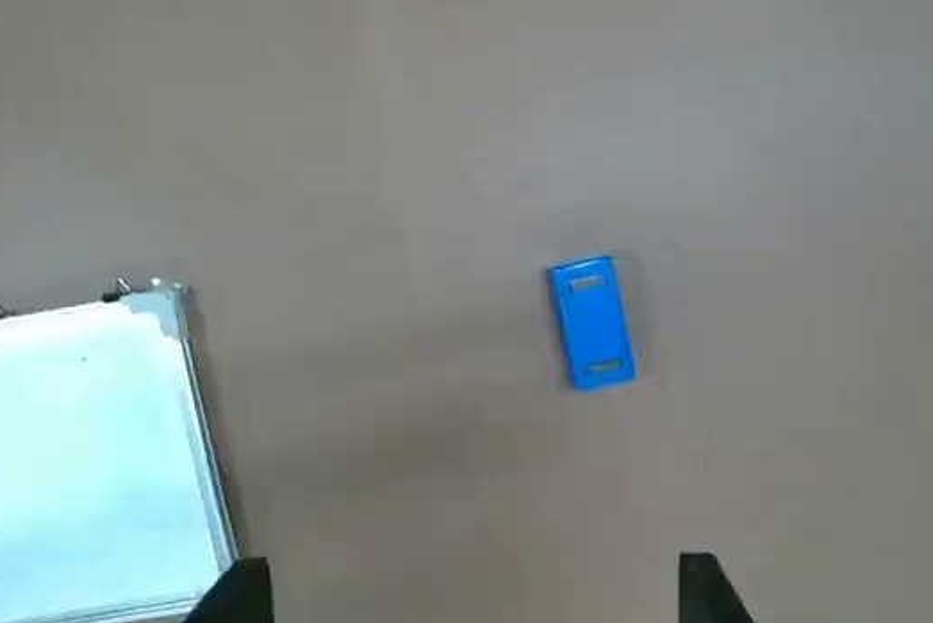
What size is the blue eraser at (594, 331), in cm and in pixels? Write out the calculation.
Physical size: about 10.6 cm
Endpoints: (580, 262), (605, 384)
Apparent size = sqrt((605 - 580)^2 + (384 - 262)^2) = 125 px
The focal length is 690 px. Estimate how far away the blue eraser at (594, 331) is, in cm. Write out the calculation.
Depth = focal length * physical size / apparent size = 690 * 10.6 / 125 = 58.5 cm
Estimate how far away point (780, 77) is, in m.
0.584
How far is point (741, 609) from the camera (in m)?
0.115
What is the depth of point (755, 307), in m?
0.608
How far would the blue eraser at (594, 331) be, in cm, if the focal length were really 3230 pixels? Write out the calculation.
Depth = focal length * physical size / apparent size = 3230 * 10.6 / 125 = 273.9 cm
